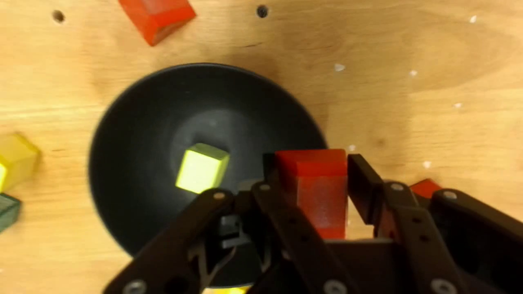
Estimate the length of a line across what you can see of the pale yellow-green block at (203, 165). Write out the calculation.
Real size ≈ 4.1 cm
Edge pixels: (195, 192), (210, 146)
Apparent size = √((210 - 195)² + (192 - 146)²) = 48 px
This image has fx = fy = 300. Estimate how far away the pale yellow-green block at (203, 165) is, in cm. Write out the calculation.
Distance from the camera = focal length × real size / apparent size = 300 × 4.1 / 48 = 25.6 cm
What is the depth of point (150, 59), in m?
0.244
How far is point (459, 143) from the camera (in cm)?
27.1
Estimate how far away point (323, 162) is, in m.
0.144
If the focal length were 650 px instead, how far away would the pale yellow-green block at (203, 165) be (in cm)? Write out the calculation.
Distance from the camera = focal length × real size / apparent size = 650 × 4.1 / 48 = 55.5 cm
